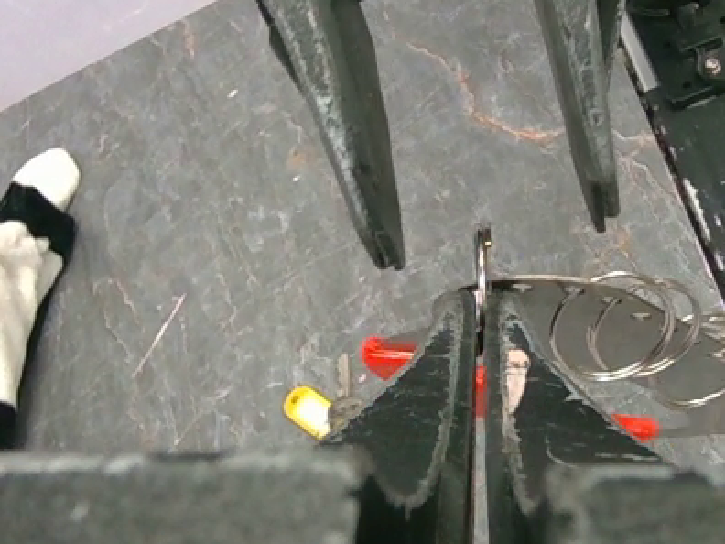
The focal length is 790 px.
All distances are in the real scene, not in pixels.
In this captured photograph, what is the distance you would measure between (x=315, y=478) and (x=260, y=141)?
25.80 inches

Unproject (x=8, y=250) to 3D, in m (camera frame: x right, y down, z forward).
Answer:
(-0.267, -0.019, 0.655)

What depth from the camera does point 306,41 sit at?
0.129 meters

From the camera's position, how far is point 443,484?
0.231 ft

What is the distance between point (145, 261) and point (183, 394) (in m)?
0.140

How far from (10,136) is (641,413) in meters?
0.742

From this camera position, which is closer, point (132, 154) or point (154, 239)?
point (154, 239)

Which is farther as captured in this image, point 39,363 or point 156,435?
point 39,363

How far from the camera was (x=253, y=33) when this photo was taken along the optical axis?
757mm

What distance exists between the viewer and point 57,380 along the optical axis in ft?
2.167

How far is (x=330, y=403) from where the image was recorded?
0.517 m

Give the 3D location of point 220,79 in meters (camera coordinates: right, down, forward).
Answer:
(-0.128, -0.178, 0.746)

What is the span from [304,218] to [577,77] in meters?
0.492

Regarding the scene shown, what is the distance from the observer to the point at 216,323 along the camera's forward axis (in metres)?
0.602

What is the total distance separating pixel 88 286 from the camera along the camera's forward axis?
2.282 ft

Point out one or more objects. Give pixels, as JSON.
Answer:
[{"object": "keyring", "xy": [619, 328]}]

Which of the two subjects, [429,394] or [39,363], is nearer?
[429,394]

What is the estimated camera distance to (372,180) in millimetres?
130
